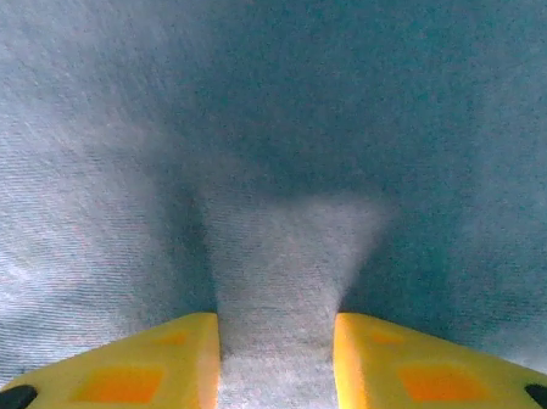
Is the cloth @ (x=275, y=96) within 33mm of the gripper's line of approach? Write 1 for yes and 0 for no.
0
